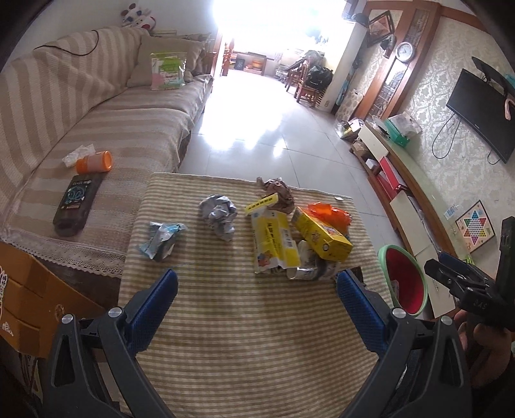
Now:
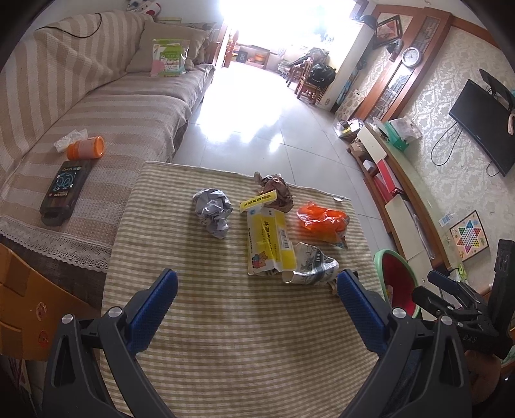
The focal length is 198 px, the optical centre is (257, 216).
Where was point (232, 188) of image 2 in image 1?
[236, 194]
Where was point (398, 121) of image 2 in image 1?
[398, 117]
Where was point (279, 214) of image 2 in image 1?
[281, 216]
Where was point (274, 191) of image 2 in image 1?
[275, 194]
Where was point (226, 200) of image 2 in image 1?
[231, 205]
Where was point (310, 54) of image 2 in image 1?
[306, 57]
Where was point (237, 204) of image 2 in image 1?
[242, 208]
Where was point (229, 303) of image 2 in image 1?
[237, 299]
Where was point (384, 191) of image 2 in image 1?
[388, 188]
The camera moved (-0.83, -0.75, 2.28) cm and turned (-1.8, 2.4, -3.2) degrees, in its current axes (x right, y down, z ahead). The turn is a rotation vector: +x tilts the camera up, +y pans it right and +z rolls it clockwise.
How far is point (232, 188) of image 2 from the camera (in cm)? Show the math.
In image 1: (236, 194)
Lens distortion: small
With the camera's turn undone = (236, 194) rotated by (1.8, -2.4, 3.2) degrees = (229, 186)
Parallax in x = 229 − 232 = -3 px, too small to triangulate
Depth by eye ≈ 40.1 cm
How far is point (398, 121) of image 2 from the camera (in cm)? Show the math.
In image 1: (398, 117)
Lens distortion: too large to triangulate
Depth by eye ≈ 146.3 cm
